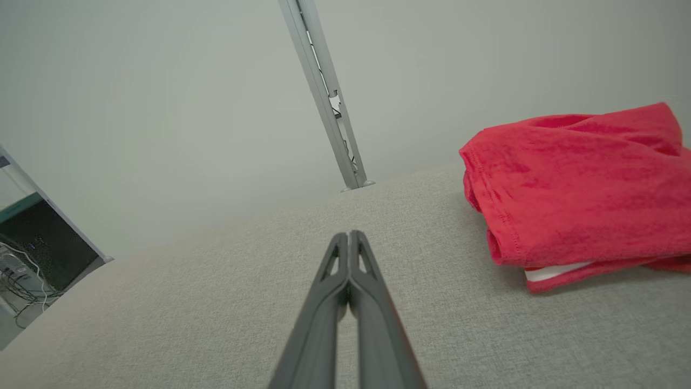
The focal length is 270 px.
Depth to pixel (445, 257), please. [inches] Answer in JSON.
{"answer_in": 10.9}
Is the distance from the camera to pixel (612, 227) smaller than the distance from the camera to pixel (255, 112)? Answer in JSON.
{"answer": true}
the camera and pixel (613, 221) more than 4 inches apart? Answer in JSON.
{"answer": true}
From this vantage point, how far off is pixel (530, 368) (inches)? Answer in JSON.
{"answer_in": 7.0}
How far does pixel (594, 292) lie from the point of view of this shot (inches)? Answer in JSON.
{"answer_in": 8.0}
what depth is pixel (540, 275) at
[inches] Answer in JSON.
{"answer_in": 8.2}
